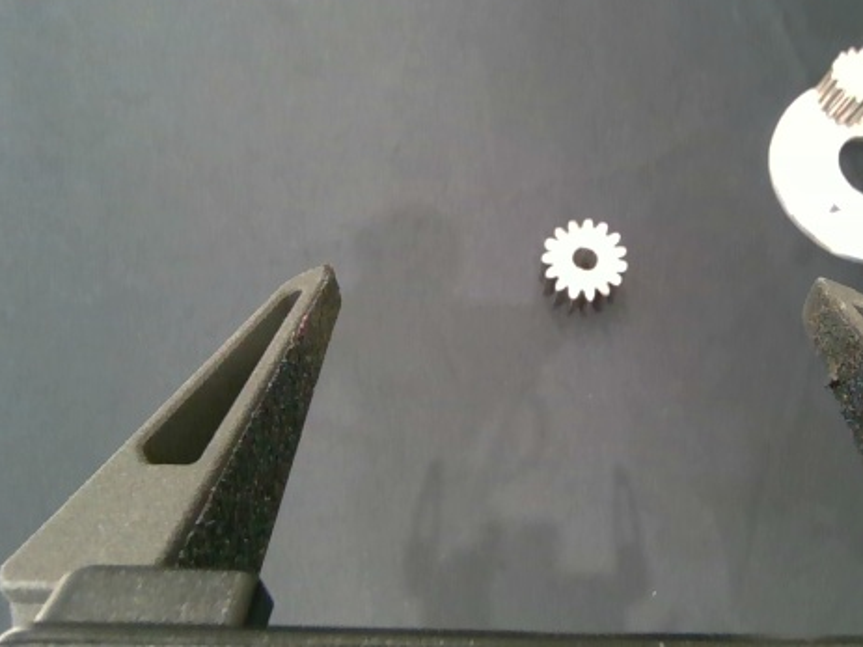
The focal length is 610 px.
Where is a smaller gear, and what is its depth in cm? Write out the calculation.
Position in the image: (586, 252)
Opposite edges: (579, 223), (589, 301)
Span in pixels = sqrt((589 - 579)**2 + (301 - 223)**2) = 79 px
Actual span ~ 4.9 cm
Depth = focal length * actual span / span in pixels = 610 * 4.9 / 79 = 37.8 cm
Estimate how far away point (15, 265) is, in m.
0.38
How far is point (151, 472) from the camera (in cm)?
7.4
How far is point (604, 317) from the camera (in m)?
0.38
